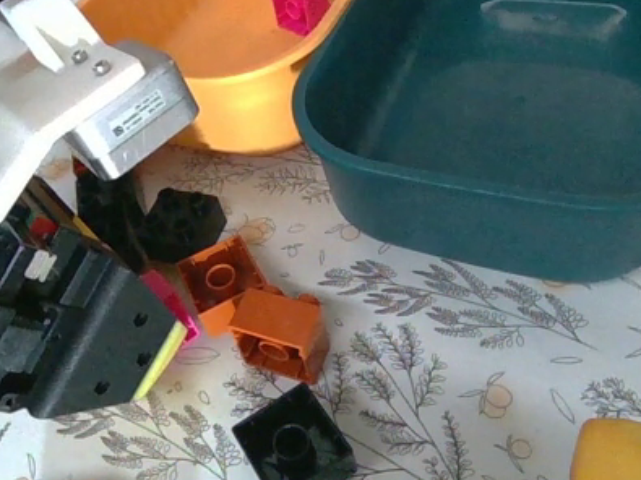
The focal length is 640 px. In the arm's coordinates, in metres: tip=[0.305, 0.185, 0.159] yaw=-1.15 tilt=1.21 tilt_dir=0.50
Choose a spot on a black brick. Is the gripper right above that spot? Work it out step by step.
Black brick: pixel (292, 446)
Going straight down, the gripper lands: below the image
Offset right in the image ~ -0.014 m
Offset up in the image ~ 0.054 m
Image right, in the arm's axes = (cos(yaw), sin(yaw)) = (cos(-1.15), sin(-1.15)) = (0.408, -0.913)
Image up, in the arm's axes = (-sin(yaw), cos(yaw)) = (0.913, 0.408)
Move = offset right * image right + offset up * image up = -0.014 * (0.408, -0.913) + 0.054 * (0.913, 0.408) = (0.044, 0.035) m
Target = tip + move = (0.305, 0.185) + (0.044, 0.035) = (0.349, 0.220) m
Length of the move = sqrt(0.044**2 + 0.035**2) = 0.056 m
Lined up (within 0.02 m)? 0.056 >= 0.02, so no
